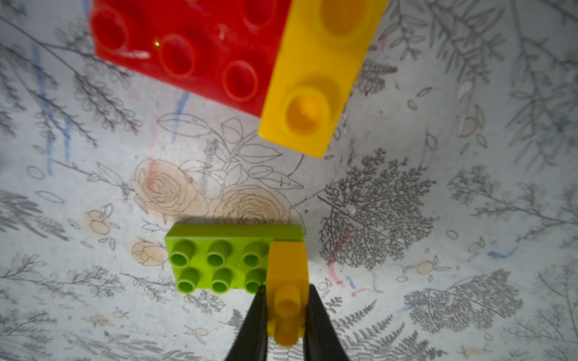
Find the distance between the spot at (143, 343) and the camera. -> Its depth is about 13.9 centimetres.
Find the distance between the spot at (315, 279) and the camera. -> Its depth is about 11.5 centimetres.
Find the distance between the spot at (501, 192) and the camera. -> Its depth is about 9.4 centimetres.
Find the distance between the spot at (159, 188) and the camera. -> Its depth is about 9.1 centimetres.
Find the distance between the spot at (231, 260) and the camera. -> Its depth is about 9.6 centimetres.
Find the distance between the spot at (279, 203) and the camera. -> Its depth is about 9.5 centimetres.
